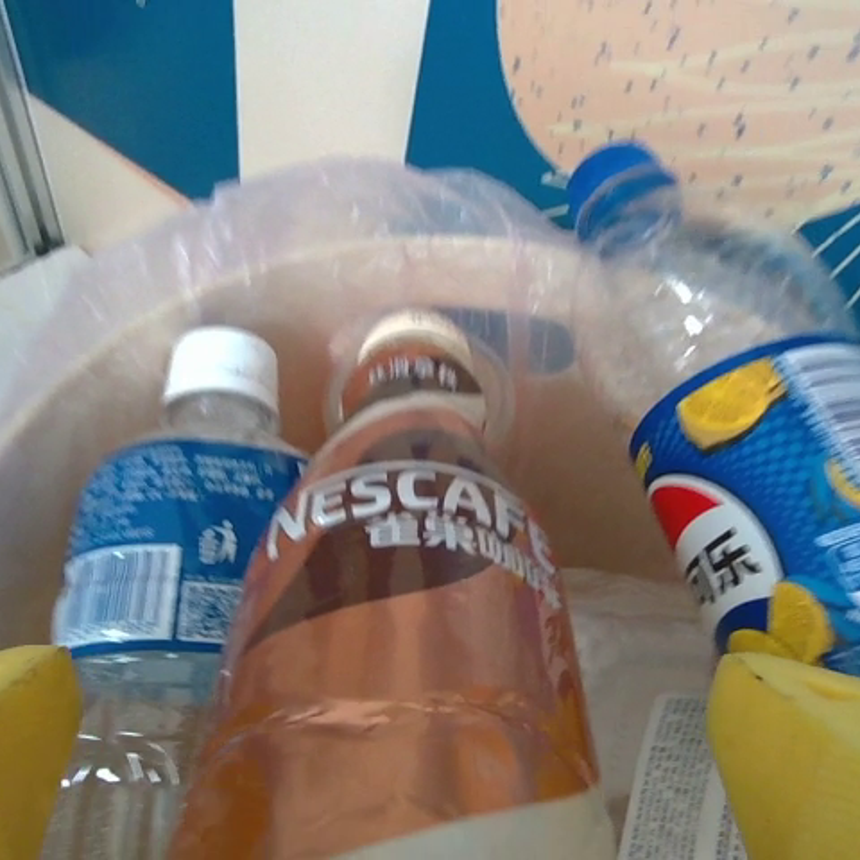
**Putting the plastic bottle at (803, 484) into the spot the white cap at (217, 357) currently occupies means moving it which way in the image, left or right?**
left

**Quick one, camera's view: which side of the white cap at (217, 357) is closer to the gripper, right or left?**
right

**If the camera rolled a full turn around its lens axis, which side of the image would the plastic bottle at (803, 484) be on, left or right?**
right

